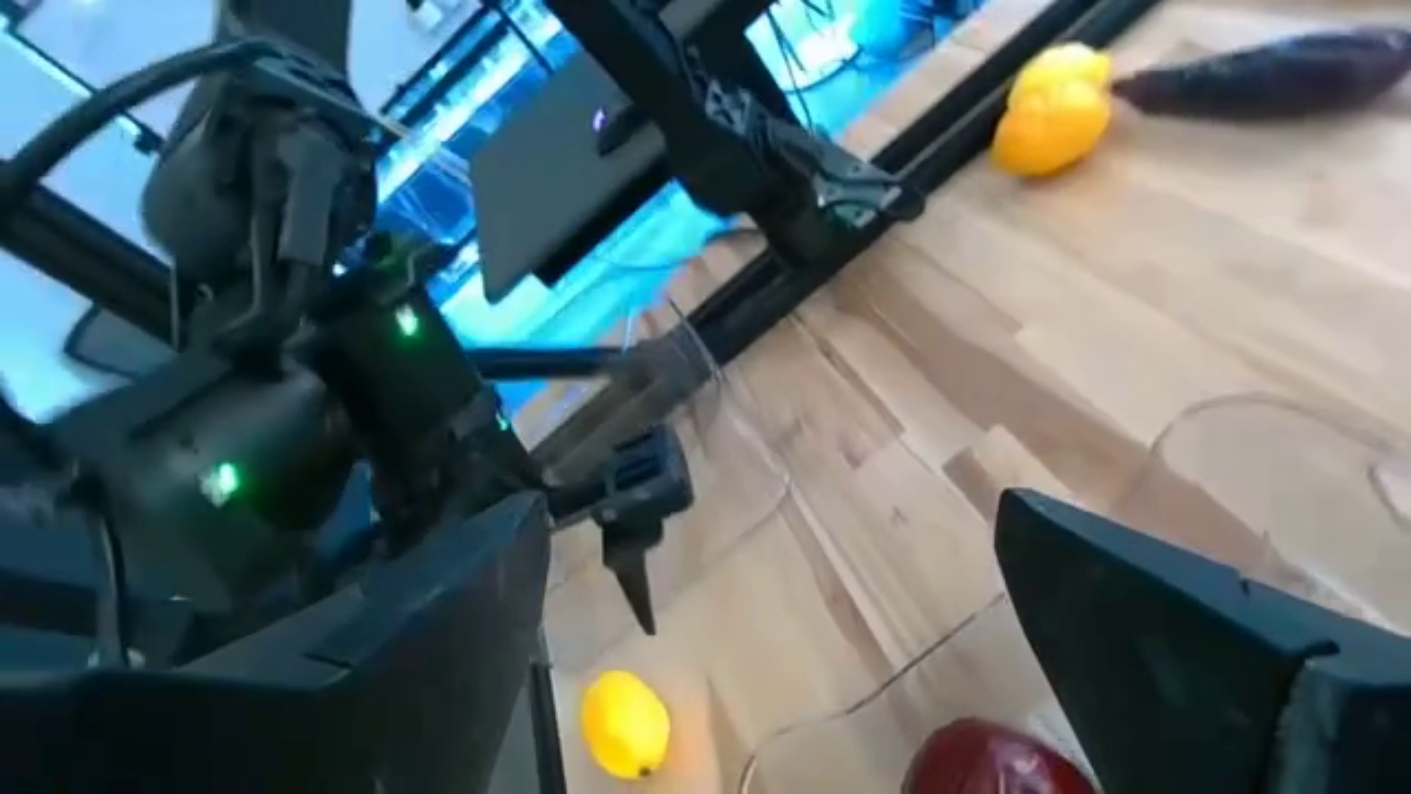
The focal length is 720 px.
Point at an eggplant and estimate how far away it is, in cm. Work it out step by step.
Position in the image: (1319, 73)
Edges: (1258, 46), (1269, 118)
Size in pixels = √((1269 − 1258)² + (118 − 46)²) = 73 px
True size ≈ 4.3 cm
Distance from the camera = focal length × true size / size in pixels = 720 × 4.3 / 73 = 42.4 cm
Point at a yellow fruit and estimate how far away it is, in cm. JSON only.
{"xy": [1065, 65], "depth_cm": 51.5}
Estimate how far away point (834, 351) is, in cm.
55.2
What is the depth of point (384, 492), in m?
0.283
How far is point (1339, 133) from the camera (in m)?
0.406
